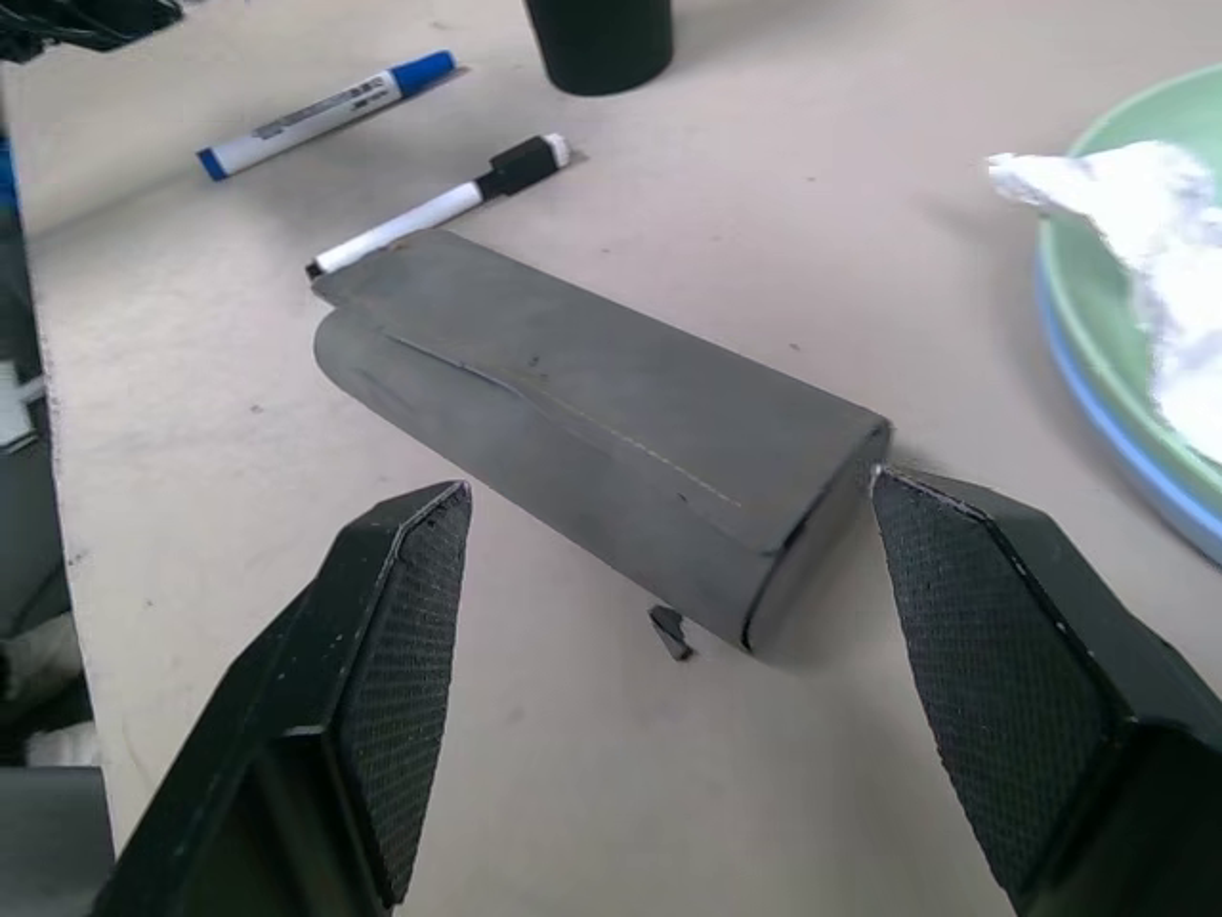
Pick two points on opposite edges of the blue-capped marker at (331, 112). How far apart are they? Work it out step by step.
Actual span: about 13.0 cm
Edges: (205, 168), (453, 59)
Span in the image = sqrt((453 - 205)^2 + (168 - 59)^2) = 271 px
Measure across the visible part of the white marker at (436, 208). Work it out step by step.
Actual span: about 11.2 cm
Edges: (308, 273), (566, 144)
Span in the image = sqrt((566 - 308)^2 + (273 - 144)^2) = 288 px
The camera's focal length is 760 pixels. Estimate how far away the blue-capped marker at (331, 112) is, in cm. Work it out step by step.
Depth = focal length * actual span / span in the image = 760 * 13.0 / 271 = 36.5 cm
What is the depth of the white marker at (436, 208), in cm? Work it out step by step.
Depth = focal length * actual span / span in the image = 760 * 11.2 / 288 = 29.6 cm
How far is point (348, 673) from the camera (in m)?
0.061
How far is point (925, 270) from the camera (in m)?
0.229
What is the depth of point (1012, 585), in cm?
7.0
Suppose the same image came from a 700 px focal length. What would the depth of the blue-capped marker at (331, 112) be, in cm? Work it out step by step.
Depth = focal length * actual span / span in the image = 700 * 13.0 / 271 = 33.6 cm
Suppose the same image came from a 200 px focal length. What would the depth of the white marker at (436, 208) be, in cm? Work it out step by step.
Depth = focal length * actual span / span in the image = 200 * 11.2 / 288 = 7.8 cm
